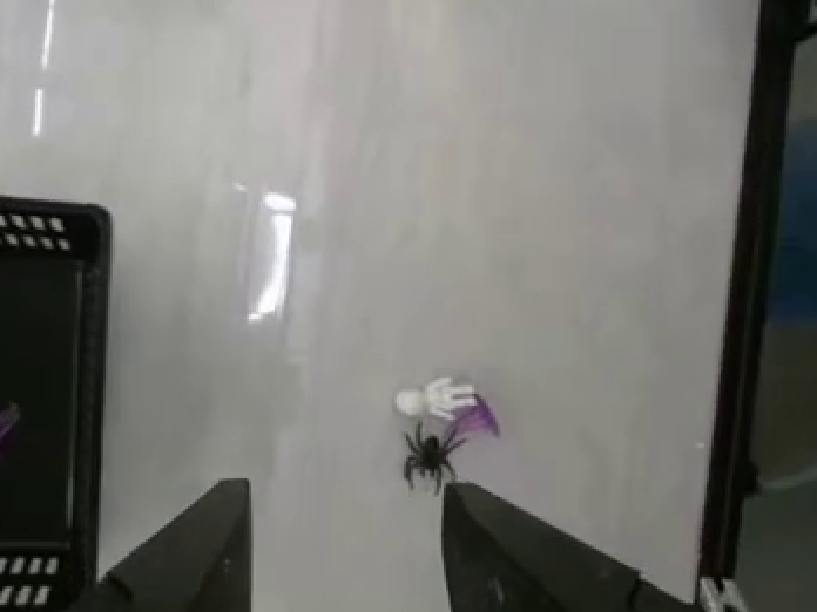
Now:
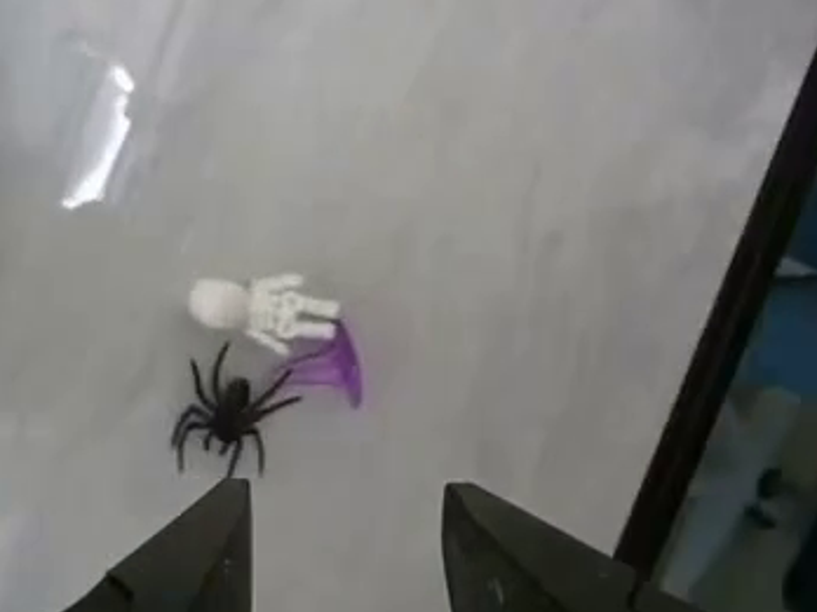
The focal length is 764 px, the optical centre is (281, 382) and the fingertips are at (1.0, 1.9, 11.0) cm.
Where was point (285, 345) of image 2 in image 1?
[451, 414]
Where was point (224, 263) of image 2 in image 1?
[408, 380]
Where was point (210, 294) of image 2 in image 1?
[406, 399]
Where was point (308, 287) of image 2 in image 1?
[455, 382]
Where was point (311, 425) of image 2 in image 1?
[476, 453]
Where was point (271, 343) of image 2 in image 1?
[443, 414]
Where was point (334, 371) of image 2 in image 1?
[482, 421]
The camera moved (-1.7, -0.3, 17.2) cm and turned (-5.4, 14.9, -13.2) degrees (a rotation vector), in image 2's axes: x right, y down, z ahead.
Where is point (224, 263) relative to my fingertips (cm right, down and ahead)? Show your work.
Match in image 1: (408, 380)
Lens distortion: small
Corrected for the turn = (408, 380) rotated by (5.4, -14.9, 13.2) degrees = (215, 314)
Disparity in y = 314 - 263 = 51 px
Pixels from centre = 314 - 382 = -68 px
Depth = (focal length * move down - pixels from centre * move ahead) / disparity = (764 * (-0.3) - (-68) * 17.2) / 51 = (-229.2 - (-1169.6)) / 51 = 940.4 / 51 = 18.4 cm
Right of the camera = (x - centre x) * depth / focal length = (224 - 281) * 18.4 / 764 = -1.4 cm
Down from the camera = (y - centre y) * depth / focal length = (263 - 382) * 18.4 / 764 = -2.9 cm
From the fingertips = (right, down, depth) - fingertips = (-1.4, -2.9, 18.4) - (1.0, 1.9, 11.0) = (-2.4, -4.8, 7.4) cm
Between the fingers? no
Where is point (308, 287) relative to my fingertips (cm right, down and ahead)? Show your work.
Match in image 1: (455, 382)
Lens distortion: small
Corrected for the turn = (455, 382) rotated by (5.4, -14.9, 13.2) degrees = (259, 327)
Disparity in x = 259 - 308 = -49 px
Pixels from centre = 259 - 281 = -22 px
Depth = (focal length * move right - pixels from centre * move ahead) / disparity = (764 * (-1.7) - (-22) * 17.2) / (-49) = (-1298.8 - (-378.4)) / (-49) = -920.4 / (-49) = 18.8 cm
Right of the camera = (x - centre x) * depth / focal length = (308 - 281) * 18.8 / 764 = 0.7 cm
Down from the camera = (y - centre y) * depth / focal length = (287 - 382) * 18.8 / 764 = -2.3 cm
From the fingertips = (right, down, depth) - fingertips = (0.7, -2.3, 18.8) - (1.0, 1.9, 11.0) = (-0.3, -4.2, 7.8) cm
Between the fingers? no
